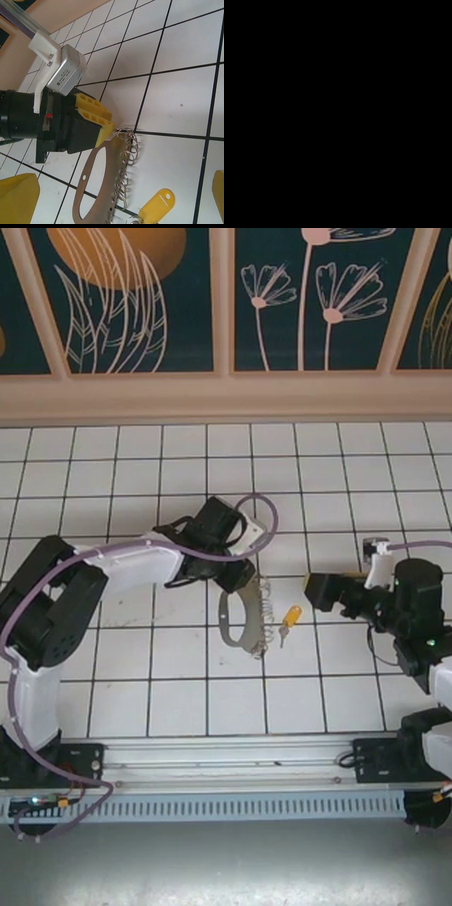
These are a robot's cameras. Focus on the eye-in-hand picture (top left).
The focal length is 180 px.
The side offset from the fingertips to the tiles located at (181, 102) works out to 77 mm to the right.
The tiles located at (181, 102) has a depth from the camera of 239 mm.
